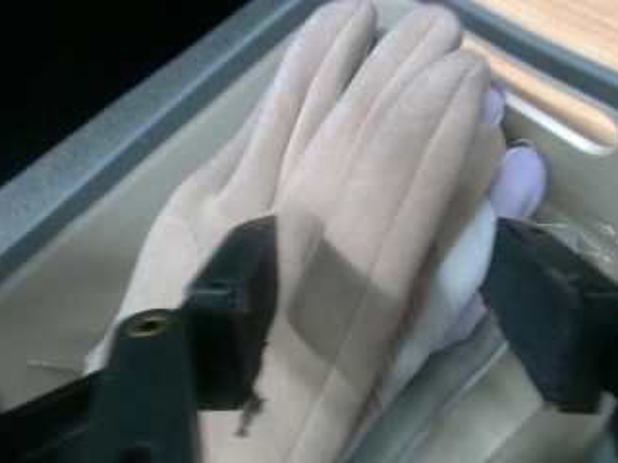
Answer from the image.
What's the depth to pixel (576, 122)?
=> Around 0.146 metres.
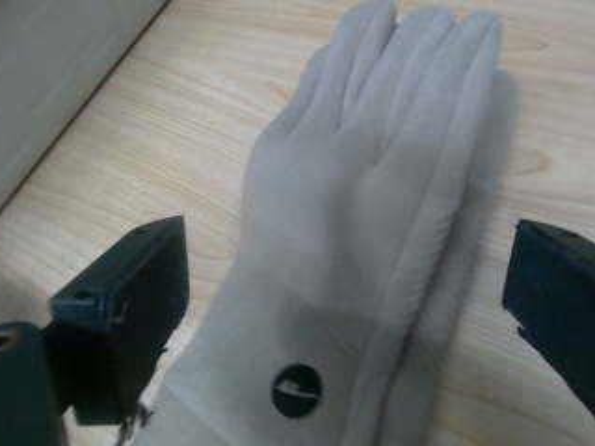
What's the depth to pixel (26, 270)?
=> Around 0.204 metres.
